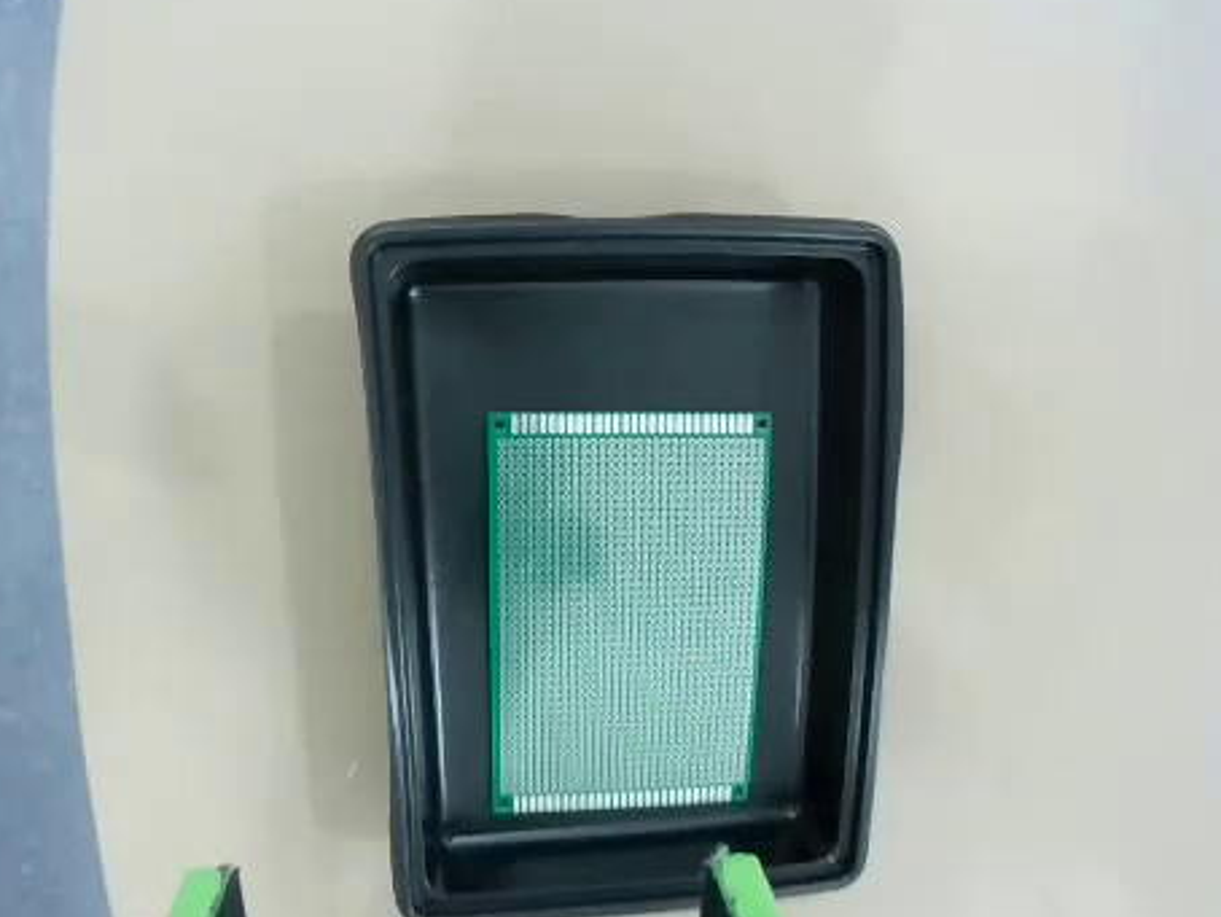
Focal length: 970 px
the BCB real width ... 79 mm
